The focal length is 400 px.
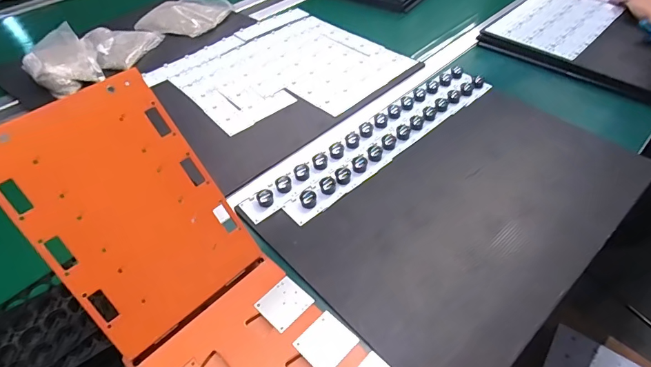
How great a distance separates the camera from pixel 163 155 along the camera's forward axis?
15.81 inches

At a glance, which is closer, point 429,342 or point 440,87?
point 429,342

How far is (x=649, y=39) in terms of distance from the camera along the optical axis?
2.388ft

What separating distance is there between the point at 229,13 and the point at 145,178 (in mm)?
672

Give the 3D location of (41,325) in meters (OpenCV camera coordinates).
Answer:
(-0.278, 0.138, 0.392)

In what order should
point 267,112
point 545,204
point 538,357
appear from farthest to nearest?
point 538,357 > point 267,112 > point 545,204

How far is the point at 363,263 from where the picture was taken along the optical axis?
1.565 ft

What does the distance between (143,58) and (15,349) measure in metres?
0.595

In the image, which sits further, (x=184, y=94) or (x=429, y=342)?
(x=184, y=94)

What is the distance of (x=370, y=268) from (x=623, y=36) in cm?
69.7

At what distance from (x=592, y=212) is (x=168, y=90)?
69.1cm

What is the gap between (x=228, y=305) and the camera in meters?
0.417

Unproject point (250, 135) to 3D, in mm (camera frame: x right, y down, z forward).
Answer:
(-120, -77, 644)

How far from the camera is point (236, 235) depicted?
43.2 cm

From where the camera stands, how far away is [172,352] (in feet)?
1.270

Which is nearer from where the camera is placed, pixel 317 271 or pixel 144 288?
pixel 144 288

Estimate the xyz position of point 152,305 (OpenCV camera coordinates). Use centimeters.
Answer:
(-16.6, 11.8, 38.7)

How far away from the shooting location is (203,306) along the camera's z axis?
16.45 inches

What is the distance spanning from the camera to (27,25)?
110.0 cm

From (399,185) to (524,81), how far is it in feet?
1.275

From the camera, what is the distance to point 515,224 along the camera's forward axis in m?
0.497

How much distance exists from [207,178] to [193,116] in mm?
295

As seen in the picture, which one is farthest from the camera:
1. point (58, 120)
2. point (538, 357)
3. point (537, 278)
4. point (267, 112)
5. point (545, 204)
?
point (538, 357)
